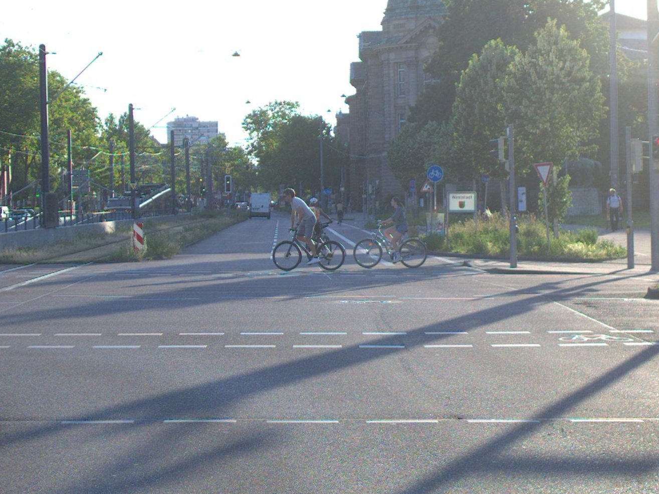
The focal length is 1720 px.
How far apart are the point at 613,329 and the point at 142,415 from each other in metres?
9.67

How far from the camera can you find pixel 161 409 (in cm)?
1269

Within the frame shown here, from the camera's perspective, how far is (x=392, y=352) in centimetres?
1766

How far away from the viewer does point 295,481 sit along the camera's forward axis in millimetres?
9595

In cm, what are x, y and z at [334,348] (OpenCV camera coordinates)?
(5, 107, 1811)

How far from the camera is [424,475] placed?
974 centimetres

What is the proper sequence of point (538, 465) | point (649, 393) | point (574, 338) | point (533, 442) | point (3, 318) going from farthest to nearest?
point (3, 318) > point (574, 338) > point (649, 393) > point (533, 442) > point (538, 465)

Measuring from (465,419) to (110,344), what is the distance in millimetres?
7045

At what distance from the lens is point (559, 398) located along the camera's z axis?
44.5ft

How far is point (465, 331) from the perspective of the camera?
2019 centimetres

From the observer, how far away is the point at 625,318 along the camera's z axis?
73.5ft

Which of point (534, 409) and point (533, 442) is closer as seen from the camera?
point (533, 442)

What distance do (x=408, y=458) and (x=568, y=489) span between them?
58.0 inches

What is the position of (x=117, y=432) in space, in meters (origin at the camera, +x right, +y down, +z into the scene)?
(-1.42, 1.23, 11.51)

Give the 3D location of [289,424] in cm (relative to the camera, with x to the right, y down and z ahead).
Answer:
(-28, 122, 1188)

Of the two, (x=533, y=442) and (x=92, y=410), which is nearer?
(x=533, y=442)

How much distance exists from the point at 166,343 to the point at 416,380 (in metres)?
4.41

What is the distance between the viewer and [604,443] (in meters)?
11.0

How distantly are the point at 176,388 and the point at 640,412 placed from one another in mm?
3913

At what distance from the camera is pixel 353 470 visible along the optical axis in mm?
9913

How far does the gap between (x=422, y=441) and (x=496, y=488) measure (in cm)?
185

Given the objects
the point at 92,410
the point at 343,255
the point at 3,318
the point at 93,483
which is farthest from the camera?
the point at 343,255

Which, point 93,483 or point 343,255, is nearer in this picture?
point 93,483
